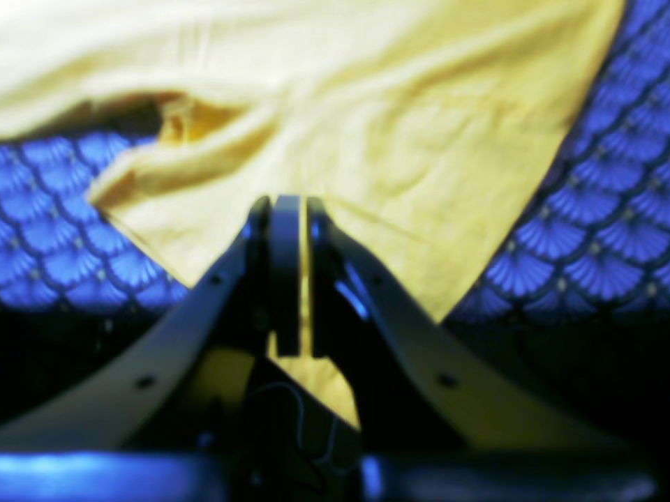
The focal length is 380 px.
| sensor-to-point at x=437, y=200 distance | 21.3 cm. |
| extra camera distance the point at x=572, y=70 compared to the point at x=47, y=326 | 4.5 cm. |
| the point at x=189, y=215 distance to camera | 20.8 cm. |
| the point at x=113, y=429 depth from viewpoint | 4.7 cm. |
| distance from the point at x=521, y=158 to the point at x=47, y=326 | 27.9 cm. |
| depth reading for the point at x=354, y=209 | 20.9 cm. |
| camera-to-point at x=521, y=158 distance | 22.1 cm. |
